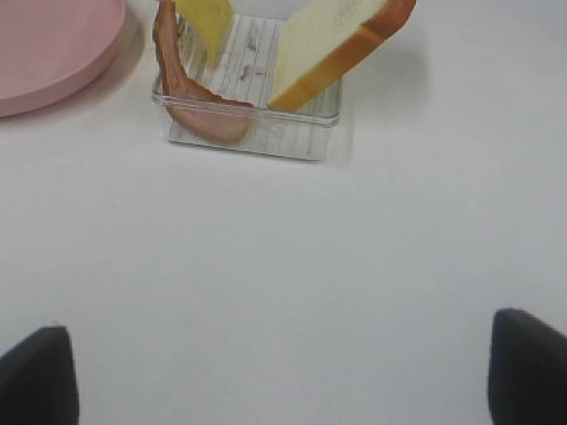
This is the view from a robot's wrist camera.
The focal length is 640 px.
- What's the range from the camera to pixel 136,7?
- 57.6 cm
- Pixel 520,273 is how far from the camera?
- 42.6 cm
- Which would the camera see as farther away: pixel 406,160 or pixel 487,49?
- pixel 487,49
